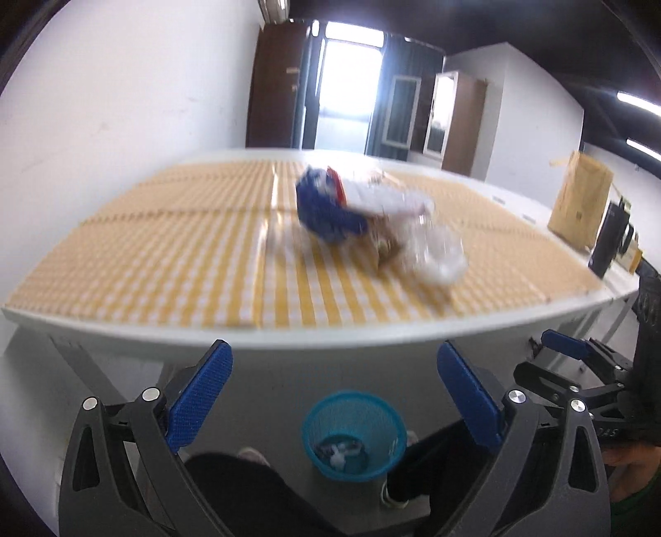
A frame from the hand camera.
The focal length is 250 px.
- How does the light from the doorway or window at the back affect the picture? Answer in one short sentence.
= It is so bright that the opening looks washed out to white.
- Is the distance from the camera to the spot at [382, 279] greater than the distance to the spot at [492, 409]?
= yes
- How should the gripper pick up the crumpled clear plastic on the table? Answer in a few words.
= Pinch it gently and lift slowly.
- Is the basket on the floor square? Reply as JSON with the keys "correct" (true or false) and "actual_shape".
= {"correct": false, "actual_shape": "round"}
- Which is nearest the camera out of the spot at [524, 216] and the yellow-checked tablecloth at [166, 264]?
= yellow-checked tablecloth at [166, 264]
